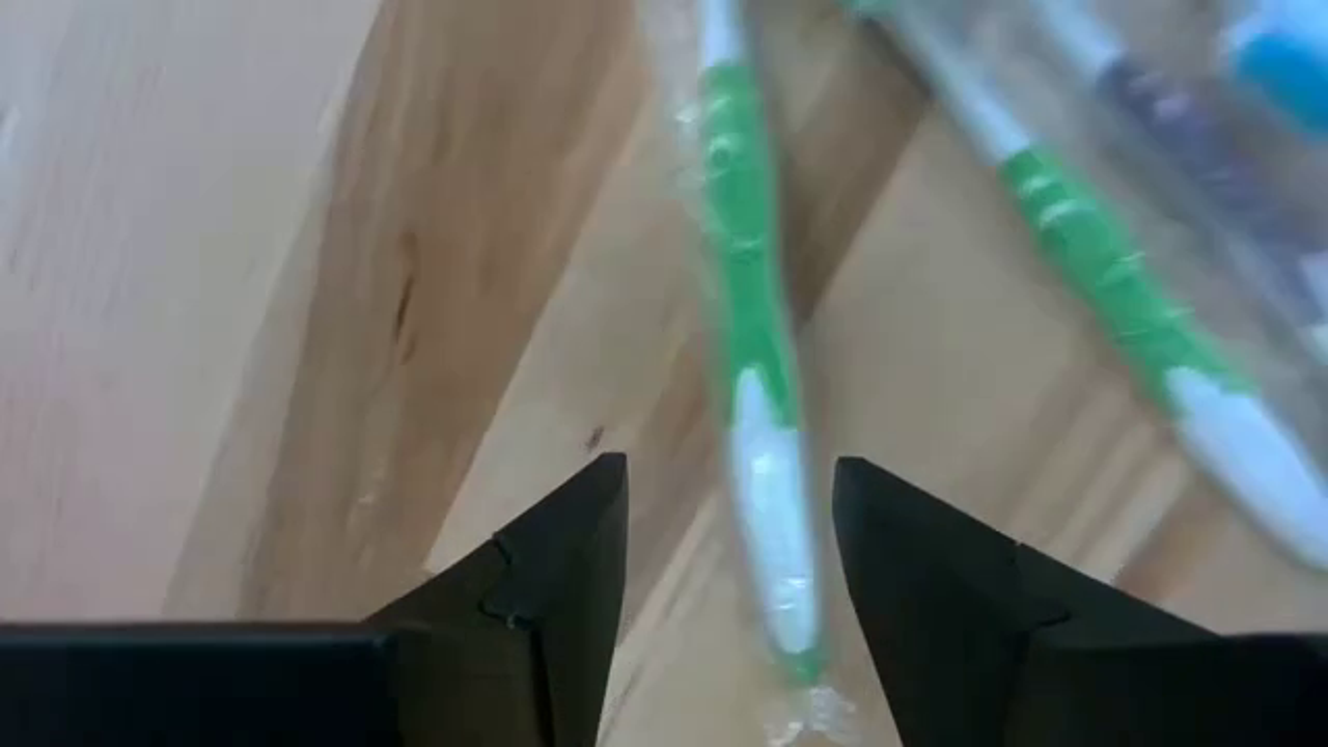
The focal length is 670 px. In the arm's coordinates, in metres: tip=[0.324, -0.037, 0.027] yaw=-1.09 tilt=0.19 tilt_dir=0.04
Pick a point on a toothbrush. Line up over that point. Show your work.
Toothbrush: at (1237, 443)
Where the gripper would land: (709, 452)
Offset right in the image: about 0.109 m
Offset up in the image: about 0.001 m
Image right, in the arm's axes = (cos(yaw), sin(yaw)) = (cos(-1.09), sin(-1.09)) = (0.462, -0.887)
Image up, in the arm's axes = (-sin(yaw), cos(yaw)) = (0.887, 0.462)
Move = offset right * image right + offset up * image up = 0.109 * (0.462, -0.887) + 0.001 * (0.887, 0.462) = (0.051, -0.096) m
Goal = tip + move = (0.324, -0.037) + (0.051, -0.096) = (0.375, -0.133) m
Distance to move = sqrt(0.051^2 + (-0.096)^2) = 0.109 m
Already lined up (within 0.02 m)? 0.109 >= 0.02, so no
